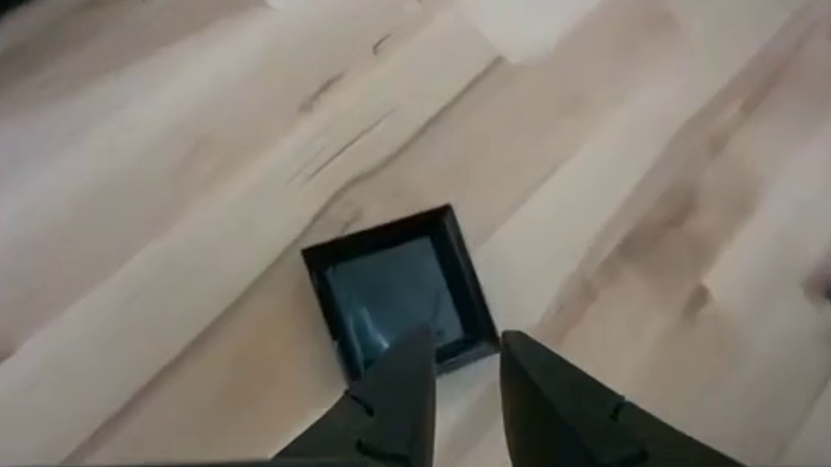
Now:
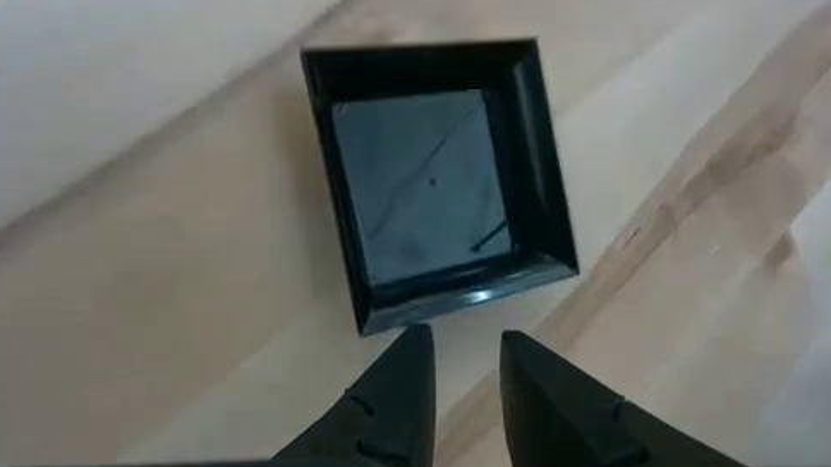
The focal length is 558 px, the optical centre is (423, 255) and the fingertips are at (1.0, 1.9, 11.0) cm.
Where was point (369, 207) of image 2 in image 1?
[358, 327]
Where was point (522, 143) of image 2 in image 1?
[458, 266]
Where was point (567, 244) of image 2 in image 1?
[492, 330]
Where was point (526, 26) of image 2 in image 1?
[450, 189]
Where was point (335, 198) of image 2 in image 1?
[331, 328]
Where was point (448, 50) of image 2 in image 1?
[393, 224]
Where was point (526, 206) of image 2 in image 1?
[467, 306]
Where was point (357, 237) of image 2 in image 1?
[352, 347]
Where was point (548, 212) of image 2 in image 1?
[478, 308]
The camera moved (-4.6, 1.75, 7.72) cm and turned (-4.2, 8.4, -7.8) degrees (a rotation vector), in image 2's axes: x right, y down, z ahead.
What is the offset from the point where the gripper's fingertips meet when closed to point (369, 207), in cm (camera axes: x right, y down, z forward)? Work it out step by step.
In image 1: (358, 327)
Lens distortion: small
Without the rotation = (358, 327) rotated by (4.2, -8.4, 7.8) degrees = (267, 272)
Disparity in x = 267 − 369 = -102 px
Pixels from centre = 267 − 423 = -156 px
Depth = (focal length × move right − pixels from centre × move ahead) ÷ disparity = (558 × (-4.6) − (-156) × 7.72) ÷ (-102) = (-2566.8 − (-1204.32)) ÷ (-102) = -1362.48 ÷ (-102) = 13.4 cm
Right of the camera = (x − centre x) × depth ÷ focal length = (369 − 423) × 13.4 ÷ 558 = -1.3 cm
Down from the camera = (y − centre y) × depth ÷ focal length = (207 − 255) × 13.4 ÷ 558 = -1.2 cm
From the fingertips = (right, down, depth) − fingertips = (-1.3, -1.2, 13.4) − (1.0, 1.9, 11.0) = (-2.3, -3.1, 2.4) cm
Would closing now pinch that exact spot? no
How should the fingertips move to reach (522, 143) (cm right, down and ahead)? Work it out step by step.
In image 1: (458, 266)
Lens distortion: small
Without the rotation = (458, 266) rotated by (4.2, -8.4, 7.8) degrees = (377, 224)
Disparity in x = 377 − 522 = -145 px
Pixels from centre = 377 − 423 = -46 px
Depth = (focal length × move right − pixels from centre × move ahead) ÷ disparity = (558 × (-4.6) − (-46) × 7.72) ÷ (-145) = (-2566.8 − (-355.12)) ÷ (-145) = -2211.68 ÷ (-145) = 15.3 cm
Right of the camera = (x − centre x) × depth ÷ focal length = (522 − 423) × 15.3 ÷ 558 = 2.7 cm
Down from the camera = (y − centre y) × depth ÷ focal length = (143 − 255) × 15.3 ÷ 558 = -3.1 cm
From the fingertips = (right, down, depth) − fingertips = (2.7, -3.1, 15.3) − (1.0, 1.9, 11.0) = (1.7, -5.0, 4.3) cm
Would closing now pinch that exact spot? no
